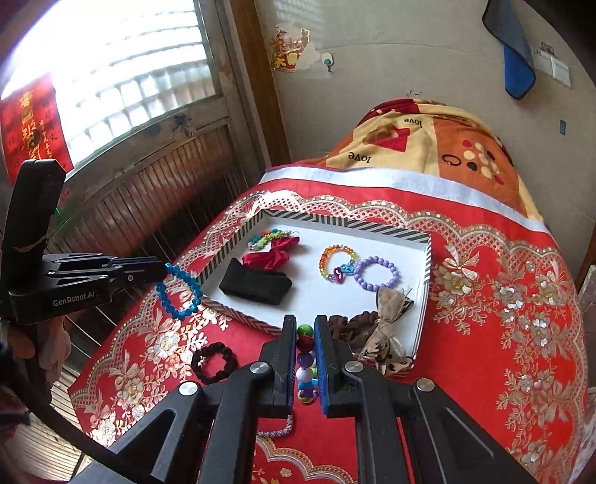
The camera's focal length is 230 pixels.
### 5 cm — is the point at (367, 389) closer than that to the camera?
No

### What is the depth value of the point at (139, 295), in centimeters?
49 cm

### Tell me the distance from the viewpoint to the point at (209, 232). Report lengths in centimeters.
51 cm

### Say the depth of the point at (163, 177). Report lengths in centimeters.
48 cm

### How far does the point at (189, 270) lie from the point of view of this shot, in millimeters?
421 mm

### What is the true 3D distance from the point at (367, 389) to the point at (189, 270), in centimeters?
43 cm

